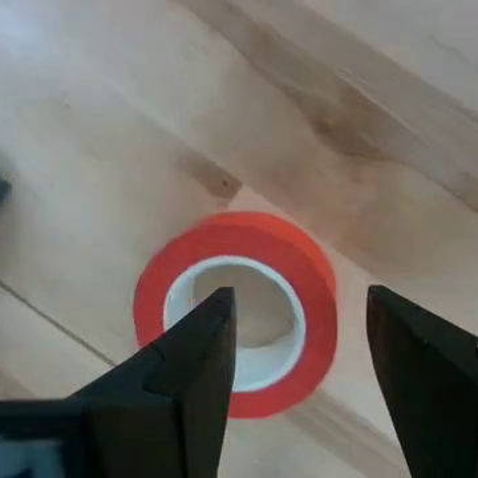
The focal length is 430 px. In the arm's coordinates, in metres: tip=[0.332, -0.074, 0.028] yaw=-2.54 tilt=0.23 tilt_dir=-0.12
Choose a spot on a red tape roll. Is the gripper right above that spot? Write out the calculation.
Red tape roll: at (250, 239)
Going straight down, the gripper lands at: (316, 294)
Offset right in the image ≈ -0.019 m
Offset up in the image ≈ 0.015 m
Image right, in the arm's axes = (cos(yaw), sin(yaw)) = (cos(-2.54), sin(-2.54)) = (-0.824, -0.566)
Image up, in the arm's axes = (-sin(yaw), cos(yaw)) = (0.566, -0.824)
Move = offset right · image right + offset up · image up = -0.019 · (-0.824, -0.566) + 0.015 · (0.566, -0.824) = (0.024, -0.002) m
Goal = tip + move = (0.332, -0.074) + (0.024, -0.002) = (0.356, -0.076) m
Distance to move = √(0.024² + (-0.002)²) = 0.024 m
Lined up (within 0.02 m)? 0.024 ≥ 0.02, so no
